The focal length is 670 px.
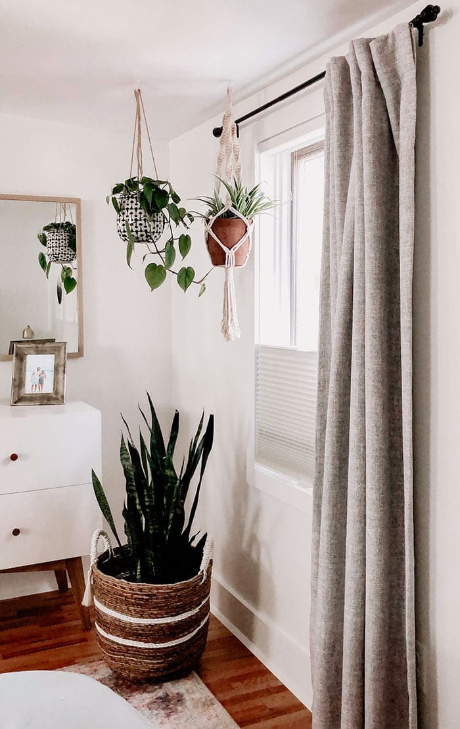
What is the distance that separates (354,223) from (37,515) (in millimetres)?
1780

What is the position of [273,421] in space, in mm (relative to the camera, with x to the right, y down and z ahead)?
(171, 228, 2668)

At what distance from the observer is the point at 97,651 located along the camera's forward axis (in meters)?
2.76

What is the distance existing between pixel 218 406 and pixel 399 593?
1.39 metres

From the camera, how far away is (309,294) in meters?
2.63

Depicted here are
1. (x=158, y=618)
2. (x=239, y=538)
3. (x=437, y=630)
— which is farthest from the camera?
(x=239, y=538)

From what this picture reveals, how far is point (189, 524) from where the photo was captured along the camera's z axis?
2729 millimetres

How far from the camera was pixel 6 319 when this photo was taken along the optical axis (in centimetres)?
307

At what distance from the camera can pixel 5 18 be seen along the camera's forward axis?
1945 mm

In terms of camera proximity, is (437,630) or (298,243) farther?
(298,243)

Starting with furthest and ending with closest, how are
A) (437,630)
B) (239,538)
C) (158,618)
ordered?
(239,538) → (158,618) → (437,630)

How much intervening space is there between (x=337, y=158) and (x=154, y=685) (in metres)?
1.98

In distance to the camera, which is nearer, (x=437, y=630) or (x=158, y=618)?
(x=437, y=630)

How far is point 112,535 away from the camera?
338 centimetres

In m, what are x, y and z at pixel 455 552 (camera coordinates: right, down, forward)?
(0.58, 0.49, 1.73)

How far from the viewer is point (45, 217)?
10.4ft

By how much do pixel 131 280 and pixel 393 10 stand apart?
1.88m

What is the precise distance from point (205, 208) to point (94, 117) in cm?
64

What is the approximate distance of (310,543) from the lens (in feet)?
7.91

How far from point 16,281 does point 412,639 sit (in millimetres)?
2261

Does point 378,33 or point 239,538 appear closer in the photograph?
point 378,33

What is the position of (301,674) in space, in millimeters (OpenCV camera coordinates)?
(261, 1123, 2426)

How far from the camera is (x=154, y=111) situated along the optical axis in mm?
2893
